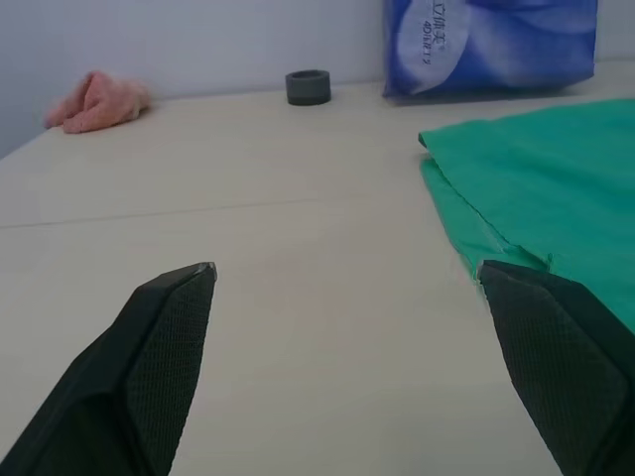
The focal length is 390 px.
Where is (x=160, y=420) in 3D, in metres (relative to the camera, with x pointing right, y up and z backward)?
(-0.028, -0.032, -0.068)

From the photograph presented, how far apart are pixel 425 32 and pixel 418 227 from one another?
0.324 m

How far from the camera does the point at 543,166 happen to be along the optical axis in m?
0.291

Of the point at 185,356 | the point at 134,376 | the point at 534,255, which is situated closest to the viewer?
the point at 134,376

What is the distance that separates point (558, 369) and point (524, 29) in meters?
0.512

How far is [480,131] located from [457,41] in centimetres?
19.0

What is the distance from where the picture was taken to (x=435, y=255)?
0.765 feet

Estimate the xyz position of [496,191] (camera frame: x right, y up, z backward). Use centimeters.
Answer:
(12.9, 3.5, -28.2)

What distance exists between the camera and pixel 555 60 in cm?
45.7

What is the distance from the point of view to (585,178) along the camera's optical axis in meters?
0.270

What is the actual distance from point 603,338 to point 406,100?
50.4cm

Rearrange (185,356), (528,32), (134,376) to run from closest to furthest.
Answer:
1. (134,376)
2. (185,356)
3. (528,32)

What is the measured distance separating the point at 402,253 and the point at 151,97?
0.558m

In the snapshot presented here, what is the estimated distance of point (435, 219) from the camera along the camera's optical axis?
266mm

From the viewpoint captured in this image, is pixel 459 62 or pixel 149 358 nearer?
pixel 149 358

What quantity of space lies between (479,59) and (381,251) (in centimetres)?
35.3

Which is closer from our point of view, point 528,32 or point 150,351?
point 150,351

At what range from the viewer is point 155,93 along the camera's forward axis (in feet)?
2.045

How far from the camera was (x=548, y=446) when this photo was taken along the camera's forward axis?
7.4 cm

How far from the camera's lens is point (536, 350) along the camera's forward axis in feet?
0.253

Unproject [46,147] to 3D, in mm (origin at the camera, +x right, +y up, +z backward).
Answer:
(-350, 119, -495)

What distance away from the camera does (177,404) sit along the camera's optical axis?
0.075 meters
